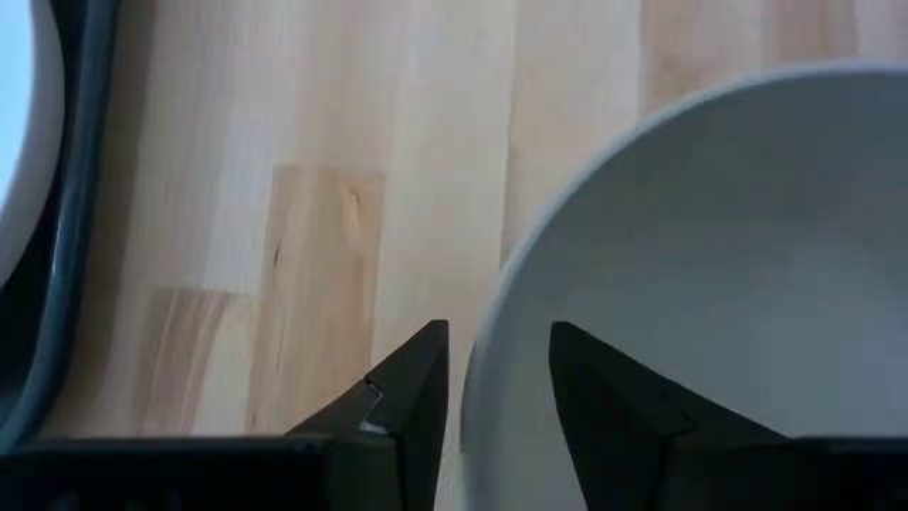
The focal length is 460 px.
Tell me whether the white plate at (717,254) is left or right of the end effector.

right

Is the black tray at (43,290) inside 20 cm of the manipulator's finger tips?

yep

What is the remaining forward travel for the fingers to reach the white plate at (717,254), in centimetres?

5.0

